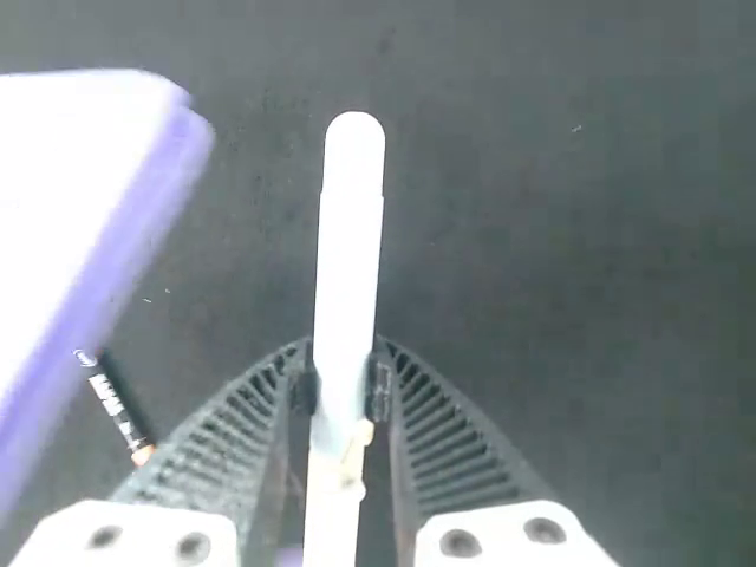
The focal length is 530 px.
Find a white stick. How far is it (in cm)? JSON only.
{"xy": [356, 142], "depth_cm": 12.8}
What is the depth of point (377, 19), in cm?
30.2
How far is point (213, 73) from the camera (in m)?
0.319
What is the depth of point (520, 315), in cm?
27.6
